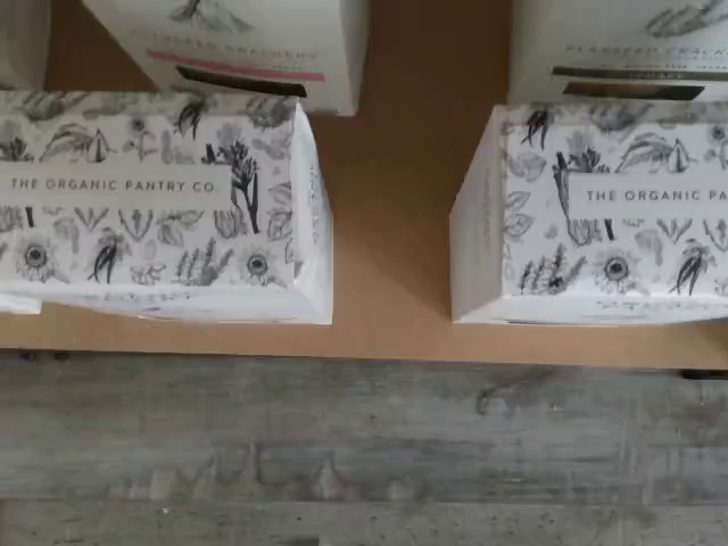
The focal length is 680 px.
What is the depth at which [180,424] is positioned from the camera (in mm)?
463

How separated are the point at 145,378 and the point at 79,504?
0.091m

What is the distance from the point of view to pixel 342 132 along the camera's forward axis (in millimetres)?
408

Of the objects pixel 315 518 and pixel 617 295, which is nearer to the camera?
pixel 617 295

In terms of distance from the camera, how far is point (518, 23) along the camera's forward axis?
38.0cm

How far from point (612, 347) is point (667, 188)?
0.646 feet

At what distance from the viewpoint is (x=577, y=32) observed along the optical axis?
31.3 centimetres

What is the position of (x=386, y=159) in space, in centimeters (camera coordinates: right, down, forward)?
(0.7, -7.5, 40.8)

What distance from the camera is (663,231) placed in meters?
0.217

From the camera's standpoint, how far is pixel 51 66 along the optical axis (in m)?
0.422

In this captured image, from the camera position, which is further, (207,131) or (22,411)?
(22,411)

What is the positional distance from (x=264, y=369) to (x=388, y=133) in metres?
0.180

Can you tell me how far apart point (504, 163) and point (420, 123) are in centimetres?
19.8

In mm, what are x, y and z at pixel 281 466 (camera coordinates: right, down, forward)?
(-62, 121, 458)

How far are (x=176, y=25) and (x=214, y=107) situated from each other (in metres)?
0.118

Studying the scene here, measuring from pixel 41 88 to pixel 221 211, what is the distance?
0.269 m

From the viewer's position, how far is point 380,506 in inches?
17.88

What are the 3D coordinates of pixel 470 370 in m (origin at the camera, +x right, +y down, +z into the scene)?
(0.066, 0.058, 0.467)

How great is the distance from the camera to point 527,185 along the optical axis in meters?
0.219

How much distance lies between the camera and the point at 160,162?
0.721 ft

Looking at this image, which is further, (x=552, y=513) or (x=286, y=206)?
(x=552, y=513)
